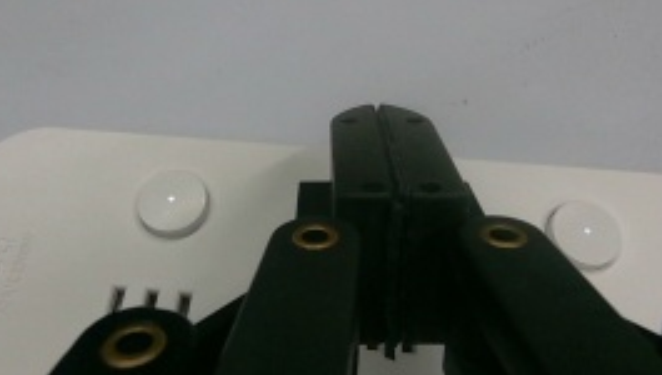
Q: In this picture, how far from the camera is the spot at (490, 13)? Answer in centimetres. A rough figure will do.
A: Looks like 19 cm.
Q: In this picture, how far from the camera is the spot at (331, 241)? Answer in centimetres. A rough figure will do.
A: Looks like 7 cm.
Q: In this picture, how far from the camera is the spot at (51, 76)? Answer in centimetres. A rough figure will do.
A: Looks like 17 cm.
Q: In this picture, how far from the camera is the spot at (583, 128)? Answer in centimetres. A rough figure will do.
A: Looks like 16 cm.
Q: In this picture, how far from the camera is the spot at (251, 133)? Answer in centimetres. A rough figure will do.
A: Looks like 16 cm.
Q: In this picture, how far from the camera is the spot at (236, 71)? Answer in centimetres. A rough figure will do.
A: Looks like 17 cm.
